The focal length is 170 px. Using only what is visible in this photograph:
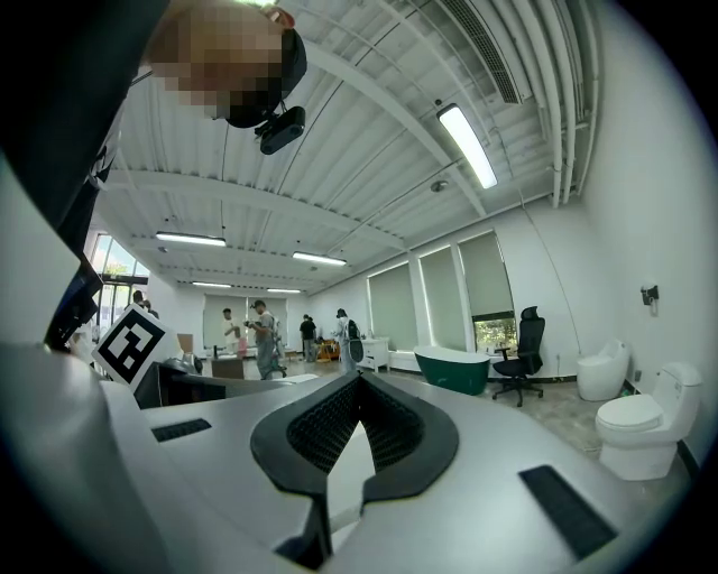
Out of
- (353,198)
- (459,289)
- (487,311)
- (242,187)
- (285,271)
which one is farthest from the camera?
(285,271)

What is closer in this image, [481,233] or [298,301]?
[481,233]

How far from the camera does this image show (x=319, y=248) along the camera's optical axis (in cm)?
356.0

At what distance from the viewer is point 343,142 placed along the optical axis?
52.93 inches

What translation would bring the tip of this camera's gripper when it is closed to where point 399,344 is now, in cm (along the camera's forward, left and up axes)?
(367.7, -91.9, -123.3)

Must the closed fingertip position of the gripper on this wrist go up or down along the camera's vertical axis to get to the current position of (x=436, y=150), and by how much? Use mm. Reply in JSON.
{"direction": "up", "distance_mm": 1366}

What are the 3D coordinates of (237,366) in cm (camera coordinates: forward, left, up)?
(205.3, 180.9, -112.8)

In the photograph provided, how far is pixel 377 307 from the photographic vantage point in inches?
174.60

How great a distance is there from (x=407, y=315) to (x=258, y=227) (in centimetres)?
341.7

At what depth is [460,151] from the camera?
1383 millimetres

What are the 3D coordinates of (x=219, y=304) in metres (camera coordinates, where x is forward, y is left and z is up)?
(4.698, 4.695, -0.500)

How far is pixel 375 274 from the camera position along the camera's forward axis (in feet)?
14.861

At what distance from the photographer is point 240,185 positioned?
1622 millimetres

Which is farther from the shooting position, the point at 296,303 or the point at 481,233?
the point at 296,303

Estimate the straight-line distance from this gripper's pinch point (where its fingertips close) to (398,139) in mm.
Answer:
1979

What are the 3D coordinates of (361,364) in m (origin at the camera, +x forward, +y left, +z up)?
(3.893, -0.030, -1.821)

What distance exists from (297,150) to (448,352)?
3386mm

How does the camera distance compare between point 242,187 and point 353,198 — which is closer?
point 242,187

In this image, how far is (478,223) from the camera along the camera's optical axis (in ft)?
8.388

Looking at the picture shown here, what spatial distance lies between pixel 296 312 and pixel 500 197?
240.02 inches

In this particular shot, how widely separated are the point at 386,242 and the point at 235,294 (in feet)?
16.724

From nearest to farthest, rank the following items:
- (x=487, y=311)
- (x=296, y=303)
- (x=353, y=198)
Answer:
(x=353, y=198), (x=487, y=311), (x=296, y=303)

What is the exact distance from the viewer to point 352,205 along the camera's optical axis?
232.3 centimetres

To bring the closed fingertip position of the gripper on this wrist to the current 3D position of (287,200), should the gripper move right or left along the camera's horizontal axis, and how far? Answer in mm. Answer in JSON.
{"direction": "left", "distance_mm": 952}

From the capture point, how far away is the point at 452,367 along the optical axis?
2094 millimetres

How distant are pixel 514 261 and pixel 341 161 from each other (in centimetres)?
279.8

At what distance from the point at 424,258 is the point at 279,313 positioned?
4.875m
